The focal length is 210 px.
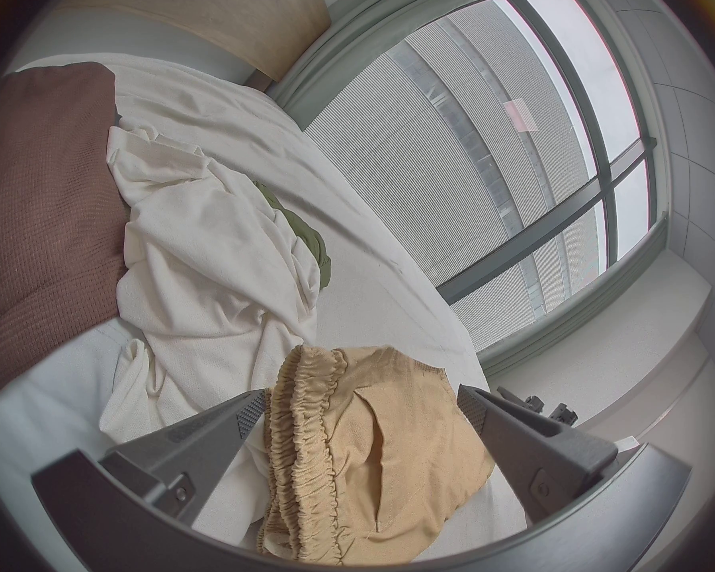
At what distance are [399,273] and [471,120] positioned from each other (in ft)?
3.309

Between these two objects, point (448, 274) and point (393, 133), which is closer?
point (393, 133)

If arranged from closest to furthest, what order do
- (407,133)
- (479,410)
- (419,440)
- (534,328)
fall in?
(479,410) → (419,440) → (407,133) → (534,328)

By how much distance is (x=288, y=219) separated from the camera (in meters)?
0.240

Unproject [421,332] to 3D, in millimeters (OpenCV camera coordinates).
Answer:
(163, 118, 503)

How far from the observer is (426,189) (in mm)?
1069

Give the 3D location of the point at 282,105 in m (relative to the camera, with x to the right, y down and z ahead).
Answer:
(-0.354, -0.855, 0.742)

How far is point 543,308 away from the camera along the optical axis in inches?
57.42

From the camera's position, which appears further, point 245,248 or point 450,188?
point 450,188

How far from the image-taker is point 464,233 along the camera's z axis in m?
1.208

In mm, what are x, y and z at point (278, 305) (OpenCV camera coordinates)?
(-53, 13, 134)

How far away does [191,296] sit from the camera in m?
0.095

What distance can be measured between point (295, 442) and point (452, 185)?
130.1 centimetres

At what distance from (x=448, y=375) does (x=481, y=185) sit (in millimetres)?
1114

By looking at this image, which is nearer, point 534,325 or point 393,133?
point 393,133

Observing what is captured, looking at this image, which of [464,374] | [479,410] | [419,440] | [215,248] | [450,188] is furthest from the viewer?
[450,188]

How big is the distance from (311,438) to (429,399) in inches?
11.35

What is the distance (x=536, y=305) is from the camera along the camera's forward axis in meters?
1.489

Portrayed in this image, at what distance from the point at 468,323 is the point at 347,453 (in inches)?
69.70

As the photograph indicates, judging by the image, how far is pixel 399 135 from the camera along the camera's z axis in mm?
917

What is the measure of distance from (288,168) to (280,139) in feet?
0.527

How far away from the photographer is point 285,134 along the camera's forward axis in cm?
54.3

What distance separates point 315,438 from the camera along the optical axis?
9.0 centimetres
